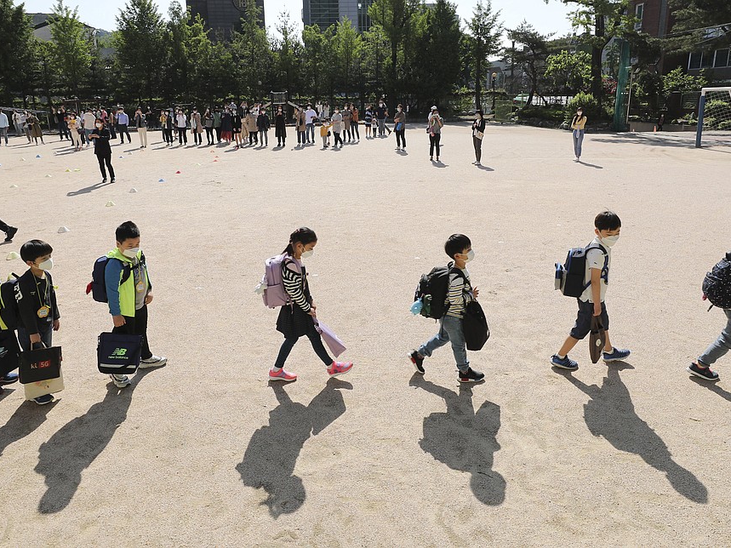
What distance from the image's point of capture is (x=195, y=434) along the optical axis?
14.1 feet

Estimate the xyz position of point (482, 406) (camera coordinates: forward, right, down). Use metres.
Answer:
(4.67, 0.92, 1.03)

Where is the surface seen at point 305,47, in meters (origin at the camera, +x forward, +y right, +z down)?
(48.72, -4.89, -18.57)

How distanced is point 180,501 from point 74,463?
909 mm

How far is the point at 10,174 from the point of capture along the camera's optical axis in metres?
17.0

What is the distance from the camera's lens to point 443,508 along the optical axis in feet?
11.6

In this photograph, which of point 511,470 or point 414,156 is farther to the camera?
point 414,156

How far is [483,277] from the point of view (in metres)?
7.44

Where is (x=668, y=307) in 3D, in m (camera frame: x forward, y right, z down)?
(6.53, 3.30, 0.37)

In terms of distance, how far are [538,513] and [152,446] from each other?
2.59 m

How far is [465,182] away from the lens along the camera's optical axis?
568 inches

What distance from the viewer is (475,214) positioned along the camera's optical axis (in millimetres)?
10919

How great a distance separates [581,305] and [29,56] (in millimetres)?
46276

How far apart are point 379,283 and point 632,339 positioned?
2.92m

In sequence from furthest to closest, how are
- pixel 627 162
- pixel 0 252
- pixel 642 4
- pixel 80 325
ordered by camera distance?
pixel 642 4 → pixel 627 162 → pixel 0 252 → pixel 80 325

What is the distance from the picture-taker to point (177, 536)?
3.32 meters

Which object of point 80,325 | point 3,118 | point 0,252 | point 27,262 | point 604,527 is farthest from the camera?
point 3,118

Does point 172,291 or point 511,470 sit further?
point 172,291

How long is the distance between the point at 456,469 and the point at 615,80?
1517 inches

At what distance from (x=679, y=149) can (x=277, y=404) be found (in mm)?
21893

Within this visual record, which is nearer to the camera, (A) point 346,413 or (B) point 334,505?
(B) point 334,505

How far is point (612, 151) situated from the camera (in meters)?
21.6

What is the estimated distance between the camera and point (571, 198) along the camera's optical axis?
1229cm
